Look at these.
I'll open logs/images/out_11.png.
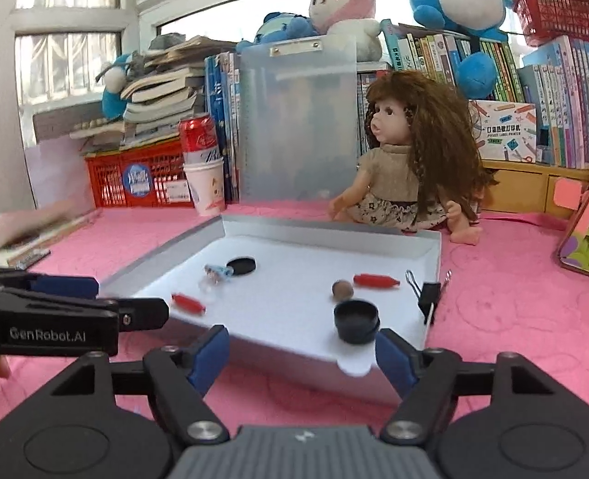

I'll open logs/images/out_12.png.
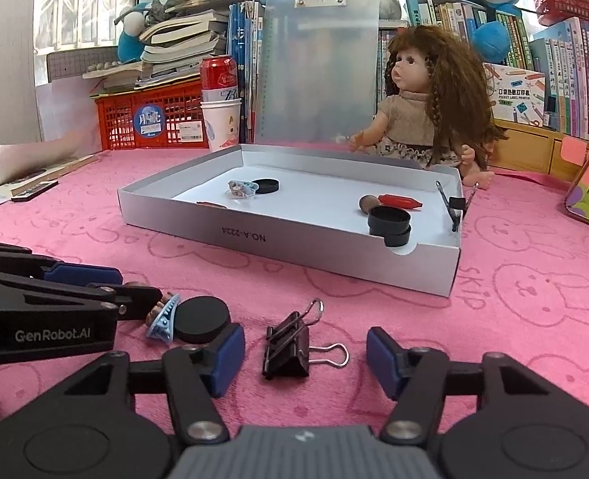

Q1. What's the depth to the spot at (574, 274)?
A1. 21.5 cm

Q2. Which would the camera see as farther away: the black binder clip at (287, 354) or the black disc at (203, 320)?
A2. the black disc

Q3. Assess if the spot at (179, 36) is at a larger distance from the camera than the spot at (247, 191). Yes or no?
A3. yes

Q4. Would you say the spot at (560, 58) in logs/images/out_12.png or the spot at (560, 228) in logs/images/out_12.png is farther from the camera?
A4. the spot at (560, 58) in logs/images/out_12.png

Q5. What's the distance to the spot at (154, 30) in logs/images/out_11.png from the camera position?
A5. 83.8 cm

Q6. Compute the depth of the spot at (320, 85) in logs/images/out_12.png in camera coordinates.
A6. 57.0 cm

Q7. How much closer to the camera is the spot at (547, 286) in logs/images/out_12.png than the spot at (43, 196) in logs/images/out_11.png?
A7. 45.2 cm

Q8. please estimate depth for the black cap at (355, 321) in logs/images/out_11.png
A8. 24.7 cm

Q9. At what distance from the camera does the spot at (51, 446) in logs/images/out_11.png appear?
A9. 4.2 cm

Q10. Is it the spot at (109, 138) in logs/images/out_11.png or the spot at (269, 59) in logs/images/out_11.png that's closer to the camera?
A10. the spot at (269, 59) in logs/images/out_11.png

